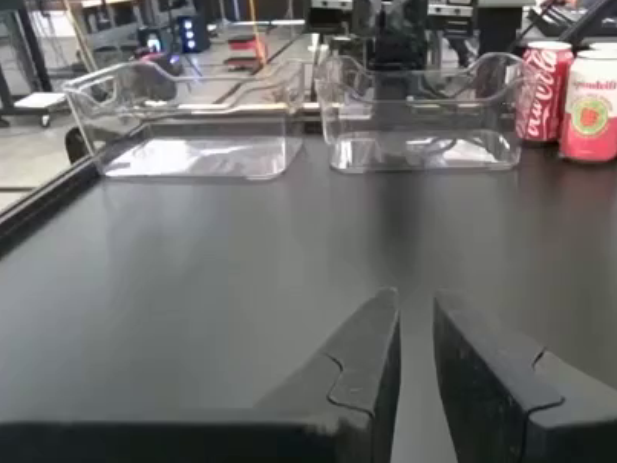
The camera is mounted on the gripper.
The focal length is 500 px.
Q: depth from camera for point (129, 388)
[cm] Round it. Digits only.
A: 32
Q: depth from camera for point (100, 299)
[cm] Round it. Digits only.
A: 40
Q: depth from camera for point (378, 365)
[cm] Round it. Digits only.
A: 7
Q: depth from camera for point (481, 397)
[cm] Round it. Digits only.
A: 8
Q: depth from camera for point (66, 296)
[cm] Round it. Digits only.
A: 41
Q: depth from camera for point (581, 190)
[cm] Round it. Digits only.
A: 50
